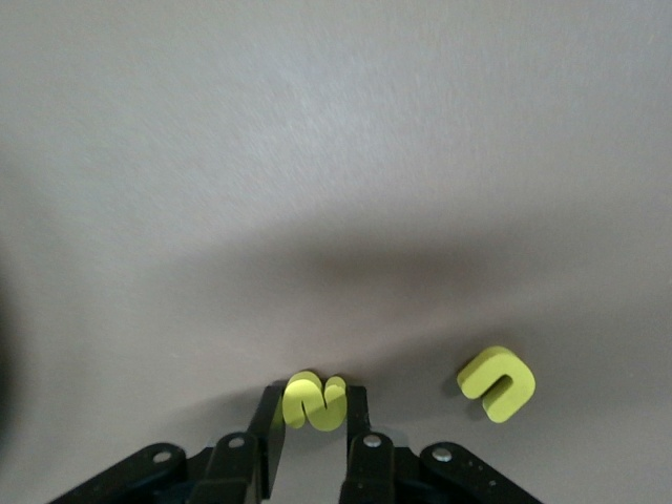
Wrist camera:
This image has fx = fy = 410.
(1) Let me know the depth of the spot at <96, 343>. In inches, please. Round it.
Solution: It's about 6 in away.
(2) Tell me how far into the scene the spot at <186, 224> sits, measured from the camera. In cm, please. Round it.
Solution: Looks like 15 cm.
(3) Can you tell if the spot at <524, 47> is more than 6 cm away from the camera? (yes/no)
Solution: yes
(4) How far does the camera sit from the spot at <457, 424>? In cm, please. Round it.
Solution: Depth: 16 cm.
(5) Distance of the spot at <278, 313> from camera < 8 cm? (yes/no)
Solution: no
